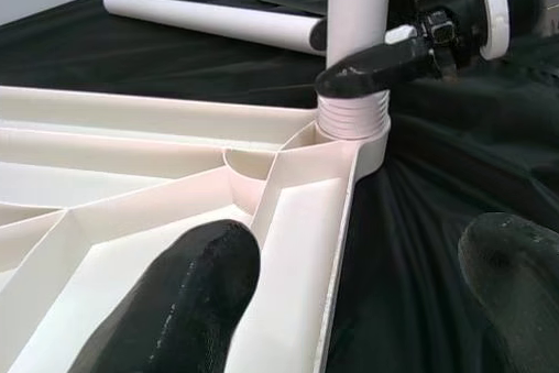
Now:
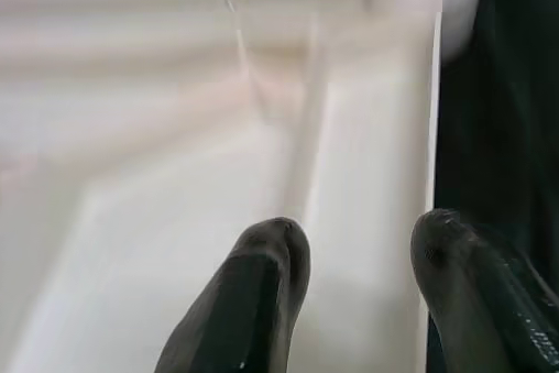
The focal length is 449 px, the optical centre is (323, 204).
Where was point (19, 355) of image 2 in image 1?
out of view
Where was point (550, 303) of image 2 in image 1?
on the gripper
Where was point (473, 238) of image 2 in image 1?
on the gripper
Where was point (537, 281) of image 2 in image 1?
on the gripper
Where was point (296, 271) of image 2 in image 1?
on the gripper
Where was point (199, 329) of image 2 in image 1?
on the gripper
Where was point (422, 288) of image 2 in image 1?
on the gripper
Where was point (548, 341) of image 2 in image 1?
on the gripper
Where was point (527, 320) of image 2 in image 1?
on the gripper
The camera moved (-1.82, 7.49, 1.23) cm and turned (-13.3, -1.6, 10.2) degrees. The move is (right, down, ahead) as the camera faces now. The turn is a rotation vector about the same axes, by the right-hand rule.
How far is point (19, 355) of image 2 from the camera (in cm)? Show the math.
Same point in image 1: out of view, so can't triangulate
Depth ≈ 14.4 cm
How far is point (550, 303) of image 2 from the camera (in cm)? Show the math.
Same point in image 1: it moves with the camera, so can't triangulate
Depth ≈ 6.3 cm
